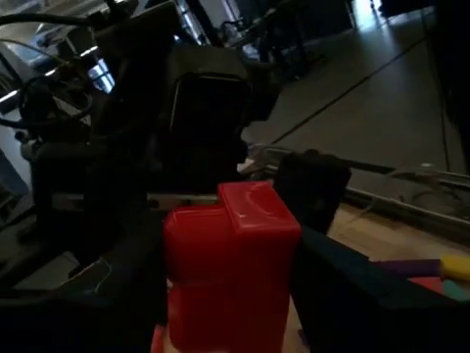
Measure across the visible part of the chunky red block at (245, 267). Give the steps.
Real size: about 3.6 cm
Edge pixels: (167, 267), (290, 267)
Apparent size = 290 - 167 = 123 px
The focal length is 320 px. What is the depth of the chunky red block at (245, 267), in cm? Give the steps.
Distance = focal length * real size / apparent size = 320 * 3.6 / 123 = 9.4 cm
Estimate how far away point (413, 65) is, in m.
3.175
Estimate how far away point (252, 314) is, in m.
0.098
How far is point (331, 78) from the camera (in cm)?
396.7
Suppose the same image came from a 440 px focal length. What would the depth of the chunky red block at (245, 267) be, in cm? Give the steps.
Distance = focal length * real size / apparent size = 440 * 3.6 / 123 = 12.9 cm
